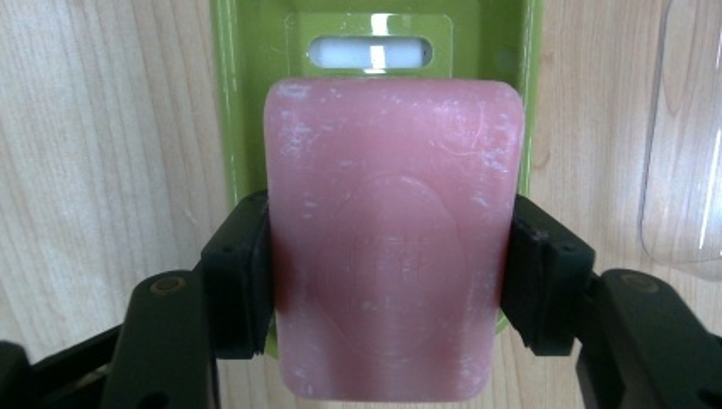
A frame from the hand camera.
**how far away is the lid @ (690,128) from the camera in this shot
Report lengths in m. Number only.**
0.155

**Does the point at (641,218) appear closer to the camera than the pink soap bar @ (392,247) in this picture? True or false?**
False

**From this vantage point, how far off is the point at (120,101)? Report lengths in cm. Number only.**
12.7

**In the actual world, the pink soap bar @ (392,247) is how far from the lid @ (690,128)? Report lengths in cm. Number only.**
16.8

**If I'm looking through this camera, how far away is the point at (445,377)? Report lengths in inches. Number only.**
2.7

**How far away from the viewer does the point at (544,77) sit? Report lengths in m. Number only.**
0.147

